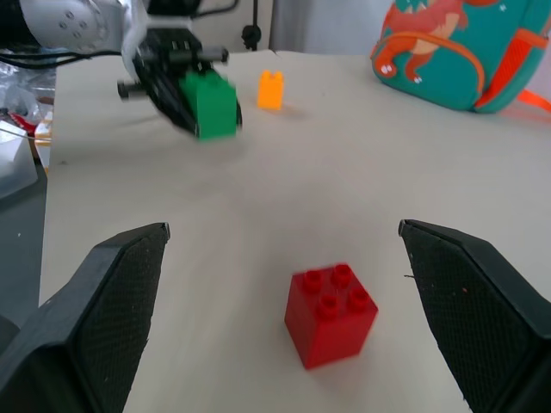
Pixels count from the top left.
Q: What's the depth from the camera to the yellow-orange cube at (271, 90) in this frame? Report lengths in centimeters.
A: About 44.2 centimeters from the camera.
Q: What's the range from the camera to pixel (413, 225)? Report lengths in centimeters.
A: Approximately 9.9 centimeters.
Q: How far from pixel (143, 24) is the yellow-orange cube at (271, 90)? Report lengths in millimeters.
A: Roughly 196 millimeters.
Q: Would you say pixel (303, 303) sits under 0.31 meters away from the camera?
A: Yes.
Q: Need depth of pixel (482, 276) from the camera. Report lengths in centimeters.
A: 6.7 centimeters.
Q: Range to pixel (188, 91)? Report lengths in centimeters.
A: That's 25.4 centimeters.
